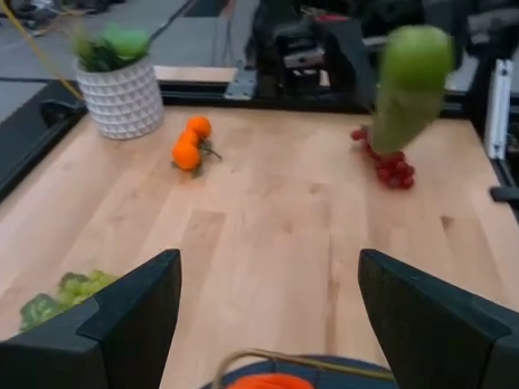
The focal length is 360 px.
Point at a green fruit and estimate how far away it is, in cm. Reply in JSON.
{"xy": [417, 57], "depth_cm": 17.7}
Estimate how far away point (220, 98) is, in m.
0.706
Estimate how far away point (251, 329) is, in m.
0.380
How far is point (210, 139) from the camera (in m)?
0.641
